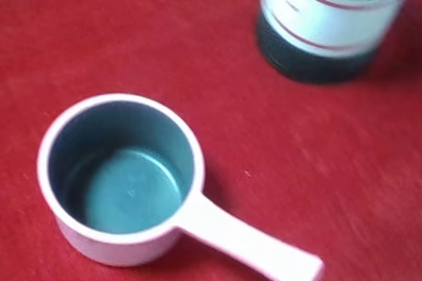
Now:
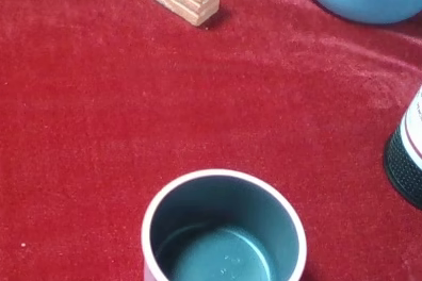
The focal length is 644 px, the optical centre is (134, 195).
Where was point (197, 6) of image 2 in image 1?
out of view
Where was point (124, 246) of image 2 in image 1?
[29, 194]
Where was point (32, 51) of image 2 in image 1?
out of view
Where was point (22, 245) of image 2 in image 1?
out of view
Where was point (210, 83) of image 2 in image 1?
[72, 1]
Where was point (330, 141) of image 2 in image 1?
[204, 33]
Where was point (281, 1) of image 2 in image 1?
out of view
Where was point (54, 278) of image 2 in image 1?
out of view
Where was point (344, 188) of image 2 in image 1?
[226, 79]
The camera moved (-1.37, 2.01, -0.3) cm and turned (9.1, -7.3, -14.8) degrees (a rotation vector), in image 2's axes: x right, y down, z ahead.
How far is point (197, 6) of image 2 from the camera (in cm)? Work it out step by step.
Same point in image 1: out of view, so can't triangulate
Depth by eye ≈ 48.7 cm
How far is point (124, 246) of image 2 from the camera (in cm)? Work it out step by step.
Same point in image 1: (29, 194)
Lens distortion: small
Without the rotation = (29, 194) rotated by (-9.1, 7.3, 14.8) degrees = (101, 279)
Parallax in y = 279 − 246 = 33 px
Pixels from centre = 279 − 195 = 84 px
Depth = (focal length × move down − pixels from centre × move ahead) / parallax = (644 × 2.01 − 84 × (-0.3)) / 33 = (1294.44 − (-25.2)) / 33 = 1319.64 / 33 = 40.0 cm
